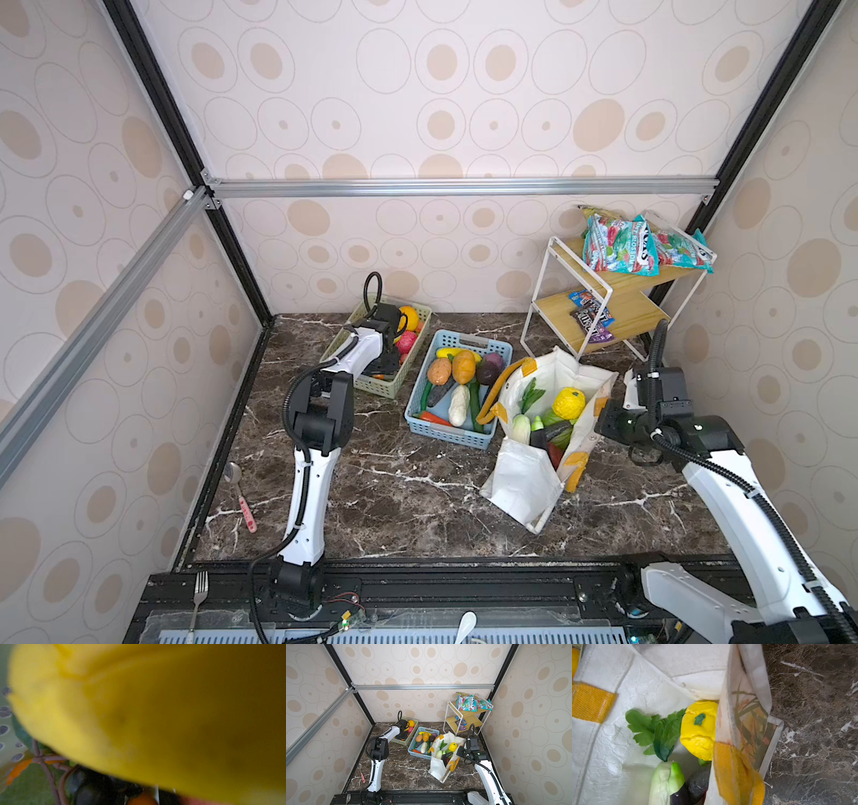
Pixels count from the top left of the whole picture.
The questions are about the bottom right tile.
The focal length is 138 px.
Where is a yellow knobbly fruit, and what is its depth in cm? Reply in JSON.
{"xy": [700, 729], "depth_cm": 13.9}
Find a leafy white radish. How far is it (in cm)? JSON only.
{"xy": [659, 803], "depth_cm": 20.5}
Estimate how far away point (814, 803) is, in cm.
23.6
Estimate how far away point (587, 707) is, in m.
0.144
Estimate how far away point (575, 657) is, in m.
0.369
